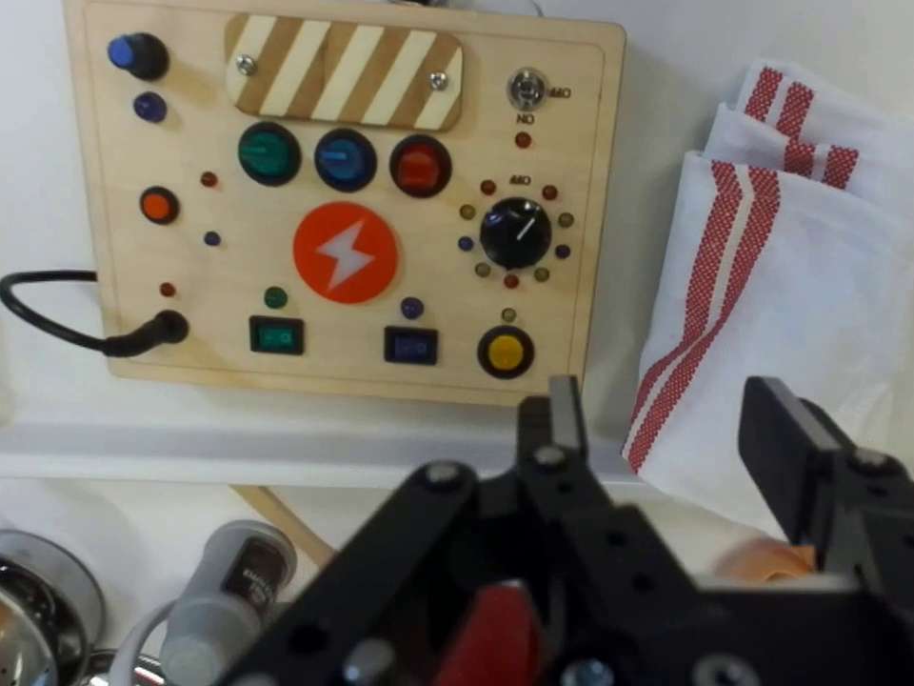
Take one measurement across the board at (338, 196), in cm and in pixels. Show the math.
True span ≈ 19.2 cm
Edges: (85, 174), (602, 220)
Apparent span = sqrt((602 - 85)^2 + (220 - 174)^2) = 519 px
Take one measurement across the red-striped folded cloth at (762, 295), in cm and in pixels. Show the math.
True span ≈ 8.9 cm
Edges: (661, 270), (907, 332)
Apparent span = sqrt((907 - 661)^2 + (332 - 270)^2) = 254 px
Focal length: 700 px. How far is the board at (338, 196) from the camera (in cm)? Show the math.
Depth = focal length * true span / apparent span = 700 * 19.2 / 519 = 25.9 cm
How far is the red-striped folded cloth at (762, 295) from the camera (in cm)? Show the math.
Depth = focal length * true span / apparent span = 700 * 8.9 / 254 = 24.5 cm
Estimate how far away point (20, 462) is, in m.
0.301
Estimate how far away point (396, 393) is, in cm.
28.8
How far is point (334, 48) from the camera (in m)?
0.240
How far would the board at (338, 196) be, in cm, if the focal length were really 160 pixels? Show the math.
Depth = focal length * true span / apparent span = 160 * 19.2 / 519 = 5.9 cm
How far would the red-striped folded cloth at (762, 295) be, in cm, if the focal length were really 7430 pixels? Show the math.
Depth = focal length * true span / apparent span = 7430 * 8.9 / 254 = 260.3 cm
